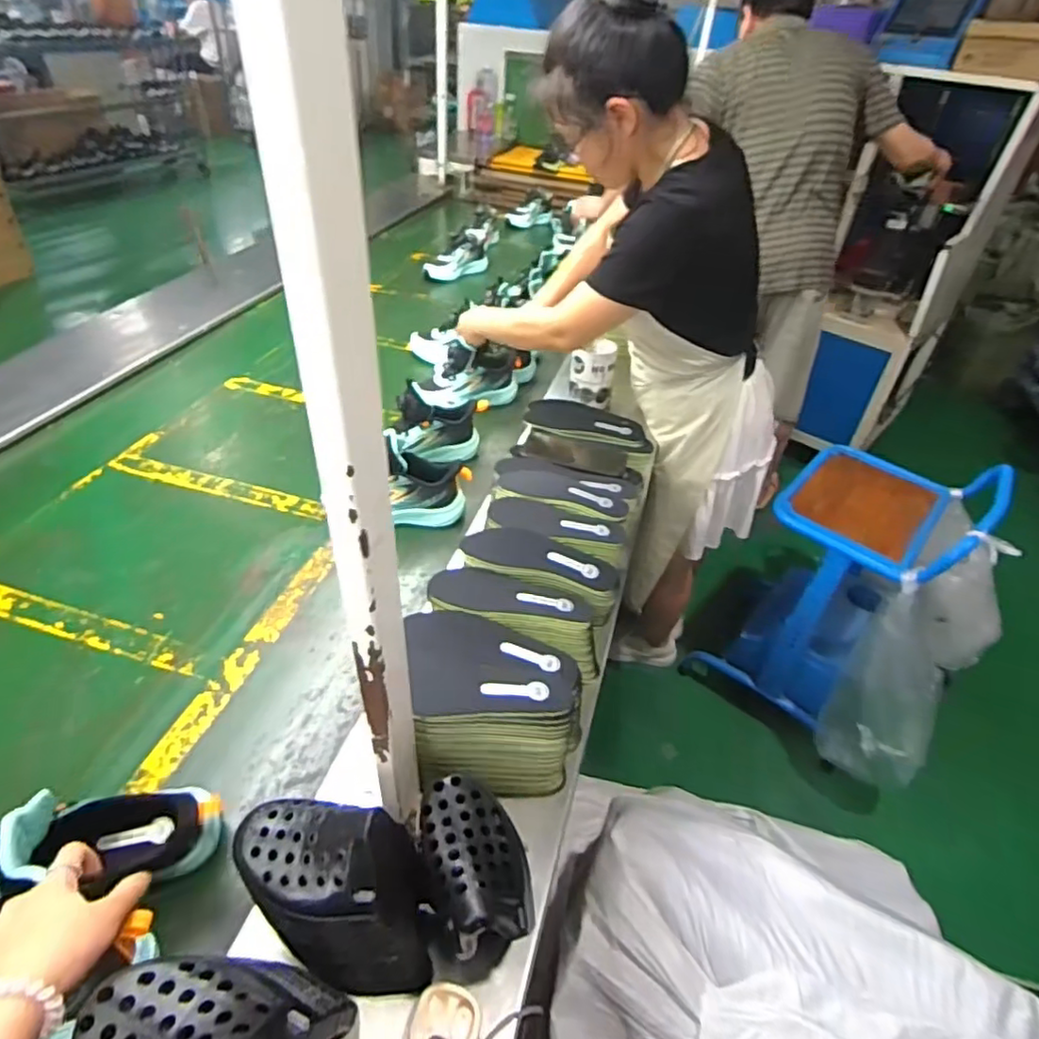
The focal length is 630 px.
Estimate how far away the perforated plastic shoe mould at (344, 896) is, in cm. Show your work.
Edge pixels: (238, 873), (424, 873)
Actual size ≈ 13.9 cm
Apparent size = 424 − 238 = 186 px
Distance from the camera = focal length × actual size / apparent size = 630 × 13.9 / 186 = 47.1 cm
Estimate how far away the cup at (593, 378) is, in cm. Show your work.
Edge pixels: (602, 338), (590, 405)
Actual size ≈ 13.4 cm
Apparent size = √((602 − 590)² + (405 − 338)²) = 68 px
Distance from the camera = focal length × actual size / apparent size = 630 × 13.4 / 68 = 124.1 cm
